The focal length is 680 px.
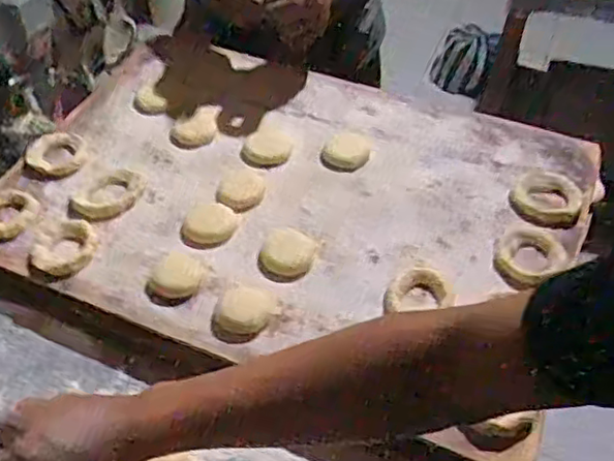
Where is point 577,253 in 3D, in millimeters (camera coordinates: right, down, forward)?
(267, 23, 678)

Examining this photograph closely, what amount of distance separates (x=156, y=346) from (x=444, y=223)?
0.317 meters

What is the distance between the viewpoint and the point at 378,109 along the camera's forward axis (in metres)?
0.846

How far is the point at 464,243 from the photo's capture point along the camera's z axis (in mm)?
696

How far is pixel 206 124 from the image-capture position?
2.630 ft

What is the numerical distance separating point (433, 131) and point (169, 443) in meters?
0.498

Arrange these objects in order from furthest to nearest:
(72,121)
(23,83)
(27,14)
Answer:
(23,83) > (27,14) > (72,121)

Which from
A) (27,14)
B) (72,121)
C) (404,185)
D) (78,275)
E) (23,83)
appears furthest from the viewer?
(23,83)

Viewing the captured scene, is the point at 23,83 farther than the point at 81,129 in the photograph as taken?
Yes

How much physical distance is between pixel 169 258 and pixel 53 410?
19.7cm

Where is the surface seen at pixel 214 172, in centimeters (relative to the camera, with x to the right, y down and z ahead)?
(-10.3, -6.5, 75.4)

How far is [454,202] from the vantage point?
2.425 feet

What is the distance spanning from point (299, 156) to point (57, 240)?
0.278 meters

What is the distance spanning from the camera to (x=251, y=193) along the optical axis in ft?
2.396

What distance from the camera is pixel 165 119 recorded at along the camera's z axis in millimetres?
809

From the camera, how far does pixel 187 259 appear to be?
2.226ft

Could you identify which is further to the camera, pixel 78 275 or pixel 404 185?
pixel 404 185

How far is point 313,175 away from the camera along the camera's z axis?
0.753 metres

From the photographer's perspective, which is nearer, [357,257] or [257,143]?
[357,257]

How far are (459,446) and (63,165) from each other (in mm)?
510

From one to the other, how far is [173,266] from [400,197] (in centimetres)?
25.4

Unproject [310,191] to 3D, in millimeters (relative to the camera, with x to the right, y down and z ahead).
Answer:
(4, -42, 734)

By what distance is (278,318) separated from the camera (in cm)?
63.2
